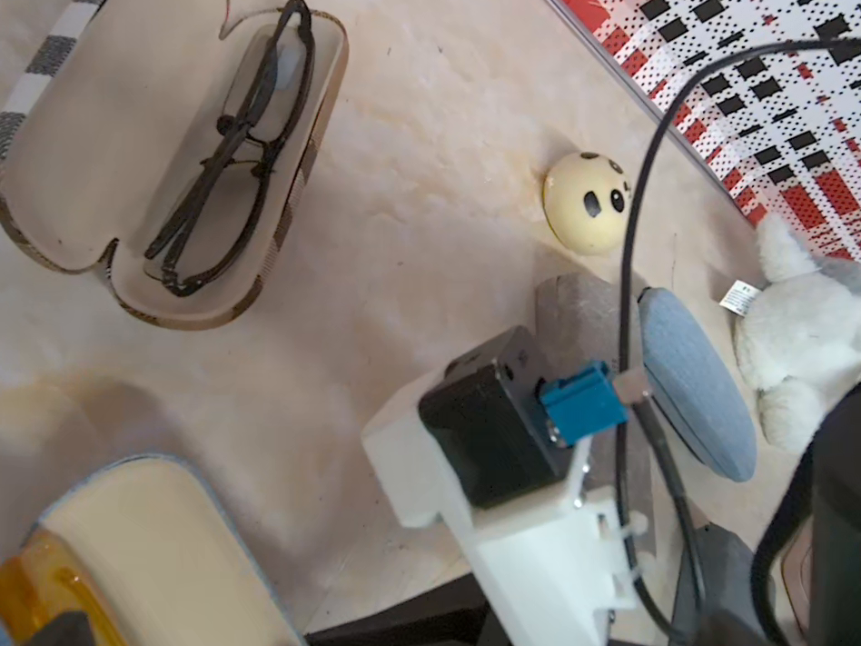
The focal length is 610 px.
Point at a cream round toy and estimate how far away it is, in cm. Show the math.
Pixel: (588, 191)
Endpoints: (543, 203), (629, 203)
Size in pixels = 629 - 543 = 86 px
True size: about 5.6 cm
Distance from the camera = focal length * true size / size in pixels = 610 * 5.6 / 86 = 39.7 cm
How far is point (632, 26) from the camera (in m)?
0.58
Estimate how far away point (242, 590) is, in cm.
20.9
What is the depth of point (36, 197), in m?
0.20
